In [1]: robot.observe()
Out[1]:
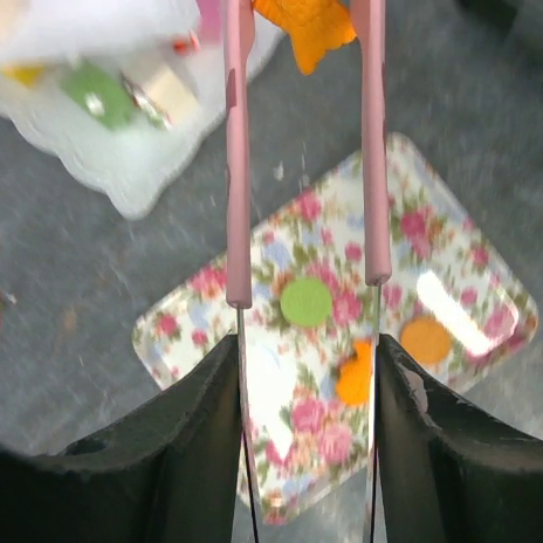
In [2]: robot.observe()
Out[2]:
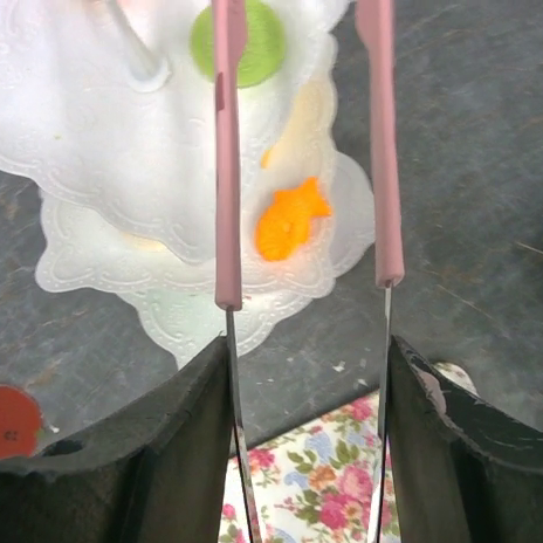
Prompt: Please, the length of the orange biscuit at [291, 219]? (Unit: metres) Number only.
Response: 0.063

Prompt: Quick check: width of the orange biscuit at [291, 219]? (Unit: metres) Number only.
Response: 0.035

